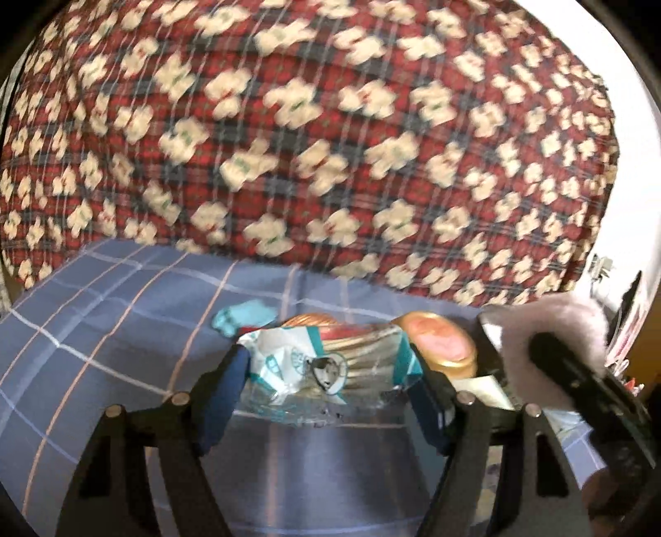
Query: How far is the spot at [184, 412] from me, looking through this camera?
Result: Roughly 6.7 cm from the viewpoint.
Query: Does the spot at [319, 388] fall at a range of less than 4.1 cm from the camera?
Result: No.
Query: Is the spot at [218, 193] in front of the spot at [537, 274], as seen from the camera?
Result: Yes.
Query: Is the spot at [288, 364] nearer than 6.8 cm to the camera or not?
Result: No.
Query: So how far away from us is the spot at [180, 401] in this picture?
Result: 7.1 cm from the camera.
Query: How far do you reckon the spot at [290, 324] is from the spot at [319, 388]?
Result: Best guess: 15.4 cm.
